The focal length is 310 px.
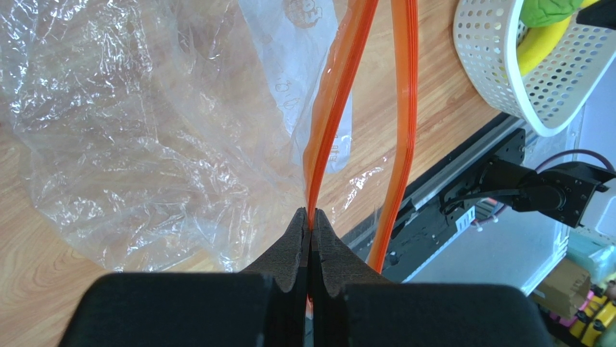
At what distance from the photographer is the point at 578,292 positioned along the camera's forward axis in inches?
106.23

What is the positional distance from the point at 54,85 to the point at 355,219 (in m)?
0.31

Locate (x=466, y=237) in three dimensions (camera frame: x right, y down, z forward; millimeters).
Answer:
(272, 107, 549)

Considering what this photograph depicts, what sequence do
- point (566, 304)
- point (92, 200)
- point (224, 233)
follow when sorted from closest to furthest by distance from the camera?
1. point (92, 200)
2. point (224, 233)
3. point (566, 304)

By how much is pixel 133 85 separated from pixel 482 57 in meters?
0.34

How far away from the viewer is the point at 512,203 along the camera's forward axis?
443 millimetres

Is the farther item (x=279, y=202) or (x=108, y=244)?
(x=279, y=202)

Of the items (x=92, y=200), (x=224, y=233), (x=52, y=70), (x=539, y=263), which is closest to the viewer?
(x=52, y=70)

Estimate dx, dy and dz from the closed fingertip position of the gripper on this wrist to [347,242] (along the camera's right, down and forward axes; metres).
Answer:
(0.046, 0.065, 0.250)

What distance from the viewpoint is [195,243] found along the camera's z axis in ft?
0.95

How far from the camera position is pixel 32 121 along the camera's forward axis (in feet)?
0.66

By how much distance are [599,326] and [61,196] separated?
422.2cm

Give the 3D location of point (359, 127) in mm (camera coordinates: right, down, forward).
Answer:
(51, -53, 342)

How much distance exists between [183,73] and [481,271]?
0.66 m

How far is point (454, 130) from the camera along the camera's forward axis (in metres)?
0.43

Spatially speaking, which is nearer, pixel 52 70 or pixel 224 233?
pixel 52 70

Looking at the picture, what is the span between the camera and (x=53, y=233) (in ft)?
0.75

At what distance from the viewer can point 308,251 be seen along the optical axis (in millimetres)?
94

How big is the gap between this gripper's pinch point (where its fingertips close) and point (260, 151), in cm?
15.6

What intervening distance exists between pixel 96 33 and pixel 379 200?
1.076ft

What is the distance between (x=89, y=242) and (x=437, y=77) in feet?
1.29

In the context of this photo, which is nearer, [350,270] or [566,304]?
[350,270]

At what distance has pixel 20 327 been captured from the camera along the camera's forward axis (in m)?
0.24

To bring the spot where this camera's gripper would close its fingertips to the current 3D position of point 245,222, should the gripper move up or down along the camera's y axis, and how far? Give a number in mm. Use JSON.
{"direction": "down", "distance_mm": 27}

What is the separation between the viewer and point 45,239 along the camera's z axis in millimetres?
227

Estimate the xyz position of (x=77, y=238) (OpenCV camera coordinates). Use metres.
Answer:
(-0.181, 0.048, 0.238)

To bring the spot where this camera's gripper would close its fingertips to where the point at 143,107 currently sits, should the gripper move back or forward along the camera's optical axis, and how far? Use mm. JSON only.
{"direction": "forward", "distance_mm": 81}
